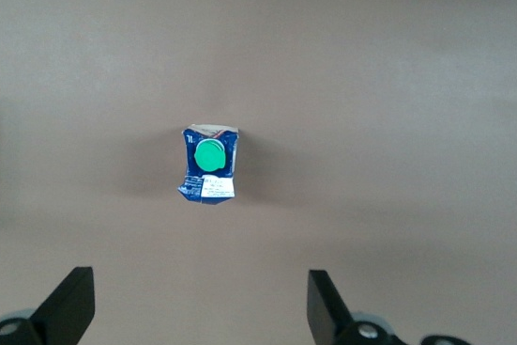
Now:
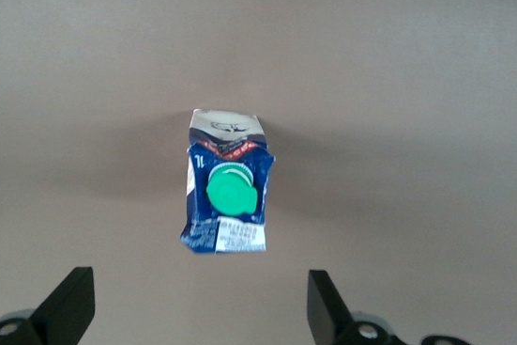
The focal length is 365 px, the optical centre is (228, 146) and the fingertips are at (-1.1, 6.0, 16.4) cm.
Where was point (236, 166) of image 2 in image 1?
[213, 141]
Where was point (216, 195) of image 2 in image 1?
[200, 158]
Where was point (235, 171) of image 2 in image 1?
[212, 143]
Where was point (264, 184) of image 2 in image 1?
[232, 152]
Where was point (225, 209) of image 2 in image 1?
[206, 167]
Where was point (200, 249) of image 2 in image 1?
[191, 197]
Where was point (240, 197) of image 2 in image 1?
[215, 158]
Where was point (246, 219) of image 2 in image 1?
[220, 175]
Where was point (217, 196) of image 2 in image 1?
[200, 158]
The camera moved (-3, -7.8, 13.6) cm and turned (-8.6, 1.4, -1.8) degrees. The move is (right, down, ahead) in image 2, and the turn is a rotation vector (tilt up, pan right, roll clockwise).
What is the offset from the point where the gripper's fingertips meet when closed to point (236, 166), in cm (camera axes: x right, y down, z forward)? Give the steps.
Match in image 1: (213, 141)
Lens distortion: small
With the camera's turn undone = (213, 141) rotated by (8.6, -1.4, 1.8) degrees = (205, 85)
Parallax in y = 85 - 166 = -81 px
Pixels from centre = 85 - 146 = -61 px
Depth = (focal length * move down - pixels from centre * move ahead) / parallax = (365 * (-7.8) - (-61) * 13.6) / (-81) = (-2847 - (-829.6)) / (-81) = -2017.4 / (-81) = 24.9 cm
Right of the camera = (x - centre x) * depth / focal length = (236 - 228) * 24.9 / 365 = 0.5 cm
Down from the camera = (y - centre y) * depth / focal length = (166 - 146) * 24.9 / 365 = 1.4 cm
Offset = (right, down, depth) - fingertips = (0.5, 1.4, 24.9) - (-1.1, 6.0, 16.4) = (1.6, -4.6, 8.5) cm
Is that point where the fingertips would close? no
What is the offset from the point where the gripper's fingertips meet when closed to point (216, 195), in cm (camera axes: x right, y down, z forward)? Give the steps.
Match in image 1: (200, 158)
Lens distortion: small
With the camera's turn undone = (200, 158) rotated by (8.6, -1.4, 1.8) degrees = (191, 102)
Parallax in y = 102 - 195 = -93 px
Pixels from centre = 102 - 146 = -44 px
Depth = (focal length * move down - pixels from centre * move ahead) / parallax = (365 * (-7.8) - (-44) * 13.6) / (-93) = (-2847 - (-598.4)) / (-93) = -2248.6 / (-93) = 24.2 cm
Right of the camera = (x - centre x) * depth / focal length = (216 - 228) * 24.2 / 365 = -0.8 cm
Down from the camera = (y - centre y) * depth / focal length = (195 - 146) * 24.2 / 365 = 3.2 cm
Offset = (right, down, depth) - fingertips = (-0.8, 3.2, 24.2) - (-1.1, 6.0, 16.4) = (0.3, -2.8, 7.8) cm
Is that point where the fingertips would close? no
